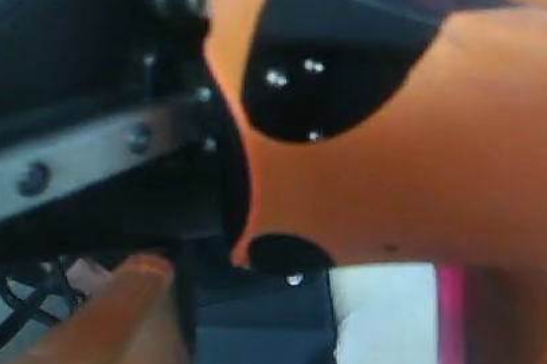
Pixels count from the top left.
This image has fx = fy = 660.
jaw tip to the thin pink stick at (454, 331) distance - 24 millimetres
